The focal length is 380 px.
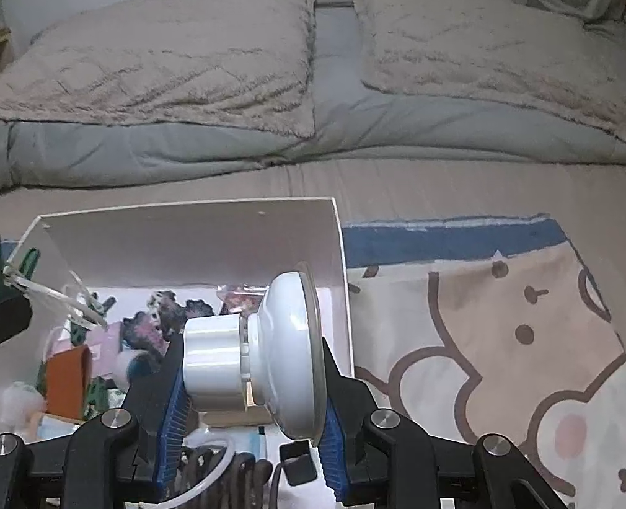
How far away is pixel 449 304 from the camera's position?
389 millimetres

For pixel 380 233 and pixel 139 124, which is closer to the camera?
pixel 380 233

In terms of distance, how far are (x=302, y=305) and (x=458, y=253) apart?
1.306ft

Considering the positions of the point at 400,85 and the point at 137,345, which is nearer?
the point at 137,345

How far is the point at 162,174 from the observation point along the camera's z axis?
613 mm

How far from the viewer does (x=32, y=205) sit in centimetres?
56.5

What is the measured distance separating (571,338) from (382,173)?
398 millimetres

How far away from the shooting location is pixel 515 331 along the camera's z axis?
1.193 ft

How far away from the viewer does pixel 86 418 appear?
0.27 m

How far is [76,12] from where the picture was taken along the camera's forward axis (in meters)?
0.76

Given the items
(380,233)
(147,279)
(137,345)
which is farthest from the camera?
(380,233)

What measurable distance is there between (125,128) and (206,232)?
0.39 metres

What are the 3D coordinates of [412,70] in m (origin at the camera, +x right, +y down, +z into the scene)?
(0.194, -0.334, 0.634)

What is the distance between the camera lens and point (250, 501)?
0.687ft

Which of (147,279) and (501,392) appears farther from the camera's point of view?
(147,279)

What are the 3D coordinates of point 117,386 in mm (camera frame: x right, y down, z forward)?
(-169, 119, 292)

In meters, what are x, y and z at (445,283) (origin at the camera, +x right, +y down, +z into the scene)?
(0.144, 0.030, 0.395)

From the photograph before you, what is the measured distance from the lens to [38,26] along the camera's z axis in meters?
0.76

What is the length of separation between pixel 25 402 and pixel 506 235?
22.76 inches

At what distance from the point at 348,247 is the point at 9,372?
39.3 cm

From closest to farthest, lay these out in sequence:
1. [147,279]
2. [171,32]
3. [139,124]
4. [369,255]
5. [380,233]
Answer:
[147,279]
[369,255]
[380,233]
[139,124]
[171,32]

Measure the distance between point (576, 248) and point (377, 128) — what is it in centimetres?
38.9

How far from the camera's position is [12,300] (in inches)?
5.43
